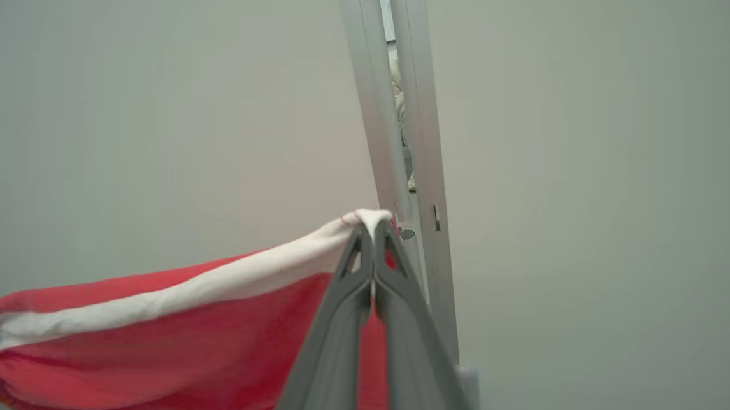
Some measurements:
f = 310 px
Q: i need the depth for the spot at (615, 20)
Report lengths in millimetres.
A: 272 millimetres
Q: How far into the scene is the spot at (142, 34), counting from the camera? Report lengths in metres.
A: 0.347 metres
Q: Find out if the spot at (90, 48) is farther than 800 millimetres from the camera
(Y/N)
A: N
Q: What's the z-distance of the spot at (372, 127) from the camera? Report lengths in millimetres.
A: 342 millimetres
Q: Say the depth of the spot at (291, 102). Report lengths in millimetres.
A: 346 millimetres
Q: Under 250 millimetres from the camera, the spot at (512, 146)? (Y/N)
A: N
